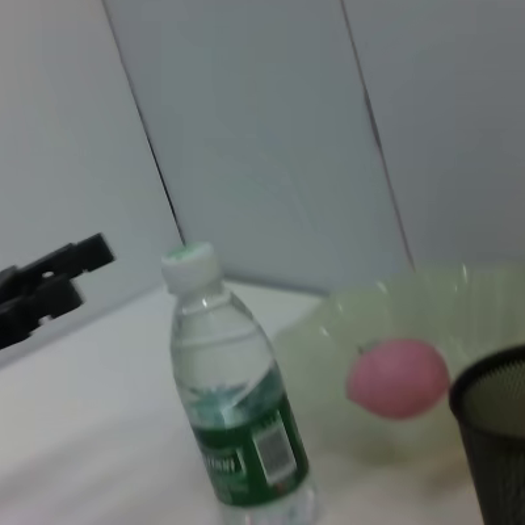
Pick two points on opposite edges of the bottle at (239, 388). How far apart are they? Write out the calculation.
Actual size ≈ 5.8 cm
Opposite edges: (184, 408), (281, 374)
Apparent size = √((281 − 184)² + (408 − 374)²) = 103 px
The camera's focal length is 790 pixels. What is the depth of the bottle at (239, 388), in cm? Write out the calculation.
Distance from the camera = focal length × actual size ÷ apparent size = 790 × 5.8 ÷ 103 = 44.5 cm
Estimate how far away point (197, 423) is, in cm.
45.3
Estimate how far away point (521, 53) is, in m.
0.523
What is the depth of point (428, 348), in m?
0.518
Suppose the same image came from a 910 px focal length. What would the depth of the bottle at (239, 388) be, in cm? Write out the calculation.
Distance from the camera = focal length × actual size ÷ apparent size = 910 × 5.8 ÷ 103 = 51.2 cm
